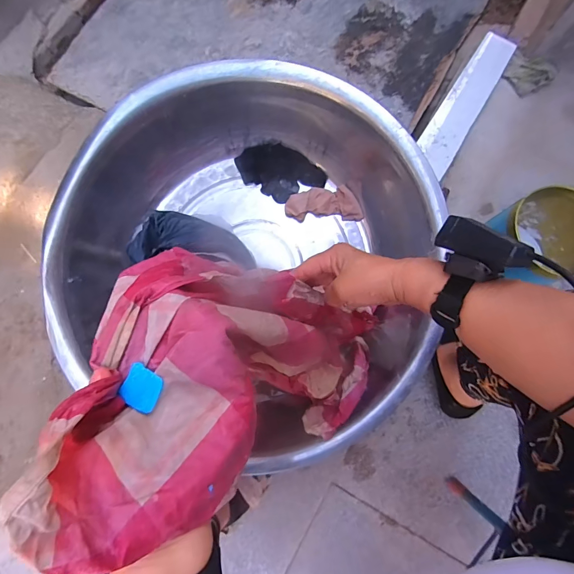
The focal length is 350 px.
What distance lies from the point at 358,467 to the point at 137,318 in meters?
0.593

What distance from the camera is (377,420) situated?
54.8 centimetres

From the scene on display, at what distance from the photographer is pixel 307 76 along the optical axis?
0.589m

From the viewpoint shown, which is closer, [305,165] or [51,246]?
[51,246]

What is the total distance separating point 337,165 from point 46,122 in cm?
67.9

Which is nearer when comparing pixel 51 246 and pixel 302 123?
pixel 51 246

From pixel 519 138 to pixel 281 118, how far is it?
0.536m

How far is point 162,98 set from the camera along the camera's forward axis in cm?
60.1

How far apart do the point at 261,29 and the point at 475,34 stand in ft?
1.775

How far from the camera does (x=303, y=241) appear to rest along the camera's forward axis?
736 mm

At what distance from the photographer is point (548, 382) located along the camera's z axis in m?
0.255

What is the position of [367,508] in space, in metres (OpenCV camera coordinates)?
(0.152, 0.420, 0.662)

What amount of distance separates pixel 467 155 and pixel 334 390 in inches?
22.77

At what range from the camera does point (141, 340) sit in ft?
0.815

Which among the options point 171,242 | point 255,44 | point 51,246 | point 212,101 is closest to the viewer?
point 51,246

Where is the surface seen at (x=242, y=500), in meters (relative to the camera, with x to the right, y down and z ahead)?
(-0.080, 0.385, 0.629)

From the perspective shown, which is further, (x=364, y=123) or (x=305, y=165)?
(x=305, y=165)

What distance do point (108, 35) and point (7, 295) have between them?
2.244ft

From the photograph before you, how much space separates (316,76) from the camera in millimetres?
589

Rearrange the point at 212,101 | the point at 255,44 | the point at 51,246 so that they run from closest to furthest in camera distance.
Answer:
the point at 51,246, the point at 212,101, the point at 255,44

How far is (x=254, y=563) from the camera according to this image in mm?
653

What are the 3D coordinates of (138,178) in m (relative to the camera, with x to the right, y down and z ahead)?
(-0.291, -0.212, 0.682)

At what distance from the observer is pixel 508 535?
31.9 centimetres
